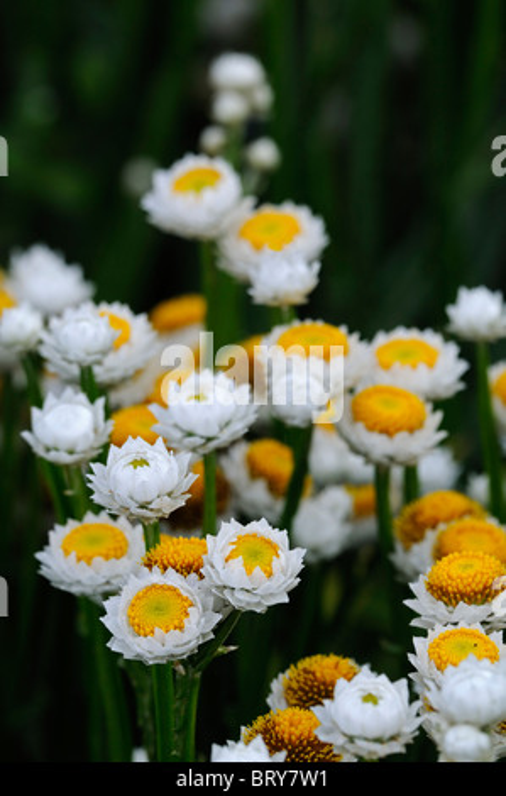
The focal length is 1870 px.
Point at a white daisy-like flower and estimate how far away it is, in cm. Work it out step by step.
Position in the image: (159, 617)
Endpoints: (105, 625), (212, 607)
Size in pixels = sqrt((212 - 105)**2 + (625 - 607)**2) = 109 px
Physical size ~ 1.7 cm
Distance = focal length * physical size / size in pixels = 1870 * 1.7 / 109 = 29.2 cm
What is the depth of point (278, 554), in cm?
29.8
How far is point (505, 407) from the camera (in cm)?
40.3
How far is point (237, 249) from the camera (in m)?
0.411
